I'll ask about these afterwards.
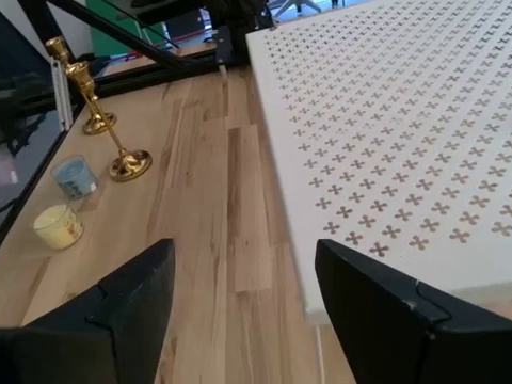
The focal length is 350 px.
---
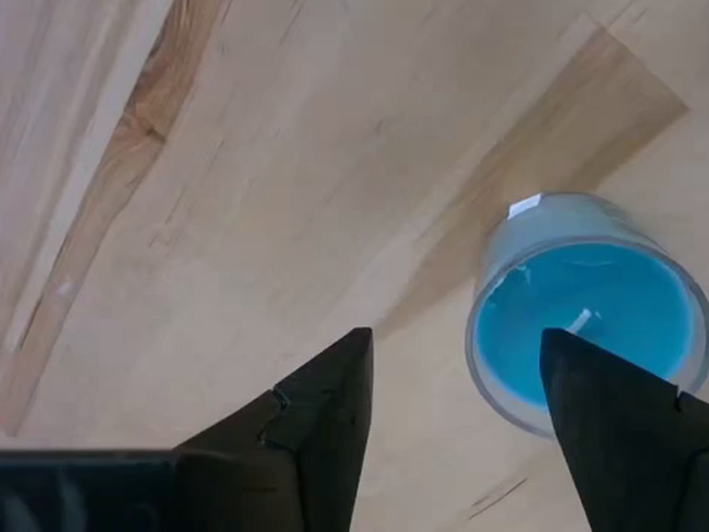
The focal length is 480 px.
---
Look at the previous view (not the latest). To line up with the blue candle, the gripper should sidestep left.
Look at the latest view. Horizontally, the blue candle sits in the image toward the right.
